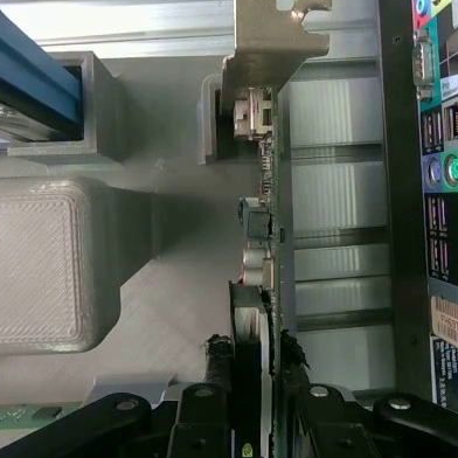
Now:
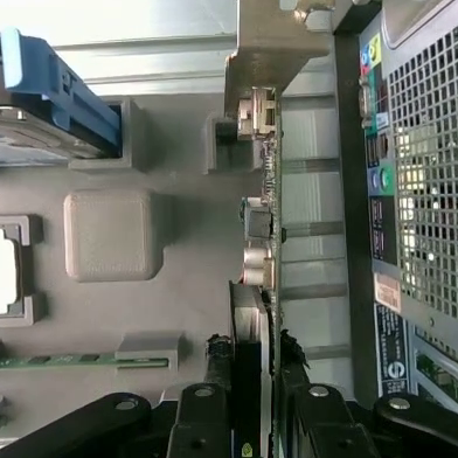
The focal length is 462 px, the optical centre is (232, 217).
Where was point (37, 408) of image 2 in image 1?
out of view
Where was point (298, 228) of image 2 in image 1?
[324, 235]
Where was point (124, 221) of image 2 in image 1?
[35, 245]
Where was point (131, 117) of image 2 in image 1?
[96, 83]
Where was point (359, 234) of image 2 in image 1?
[410, 244]
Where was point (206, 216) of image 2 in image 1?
[204, 221]
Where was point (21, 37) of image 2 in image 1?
out of view
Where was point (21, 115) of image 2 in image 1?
out of view
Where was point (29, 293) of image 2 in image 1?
out of view
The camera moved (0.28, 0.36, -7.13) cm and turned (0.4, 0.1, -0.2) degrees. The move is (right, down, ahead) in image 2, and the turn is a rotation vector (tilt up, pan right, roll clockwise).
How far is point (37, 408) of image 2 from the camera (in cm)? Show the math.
Match in image 1: out of view, so can't triangulate
Estimated depth ≈ 28.3 cm
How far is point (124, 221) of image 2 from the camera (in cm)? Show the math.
Match in image 1: (35, 245)
Lens distortion: small
Without the rotation = (35, 245) rotated by (-0.4, -0.1, 0.2) degrees = (34, 248)
Shift in x = 34 − 124 = -90 px
Pixels from centre = 34 − 232 = -198 px
Depth = (focal length × move right − pixels from centre × move ahead) / shift = (462 × 0.28 − (-198) × (-7.13)) / (-90) = (129.36 − 1411.74) / (-90) = -1282.38 / (-90) = 14.2 cm
